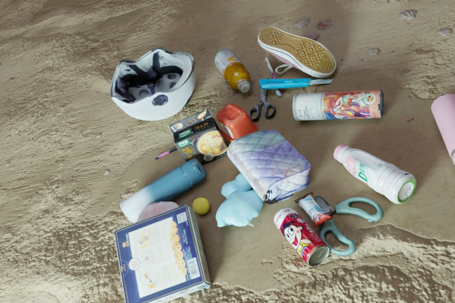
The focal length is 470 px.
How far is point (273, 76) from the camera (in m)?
1.34
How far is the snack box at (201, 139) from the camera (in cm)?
118.6
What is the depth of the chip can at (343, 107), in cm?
114.7
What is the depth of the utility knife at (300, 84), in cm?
128.0
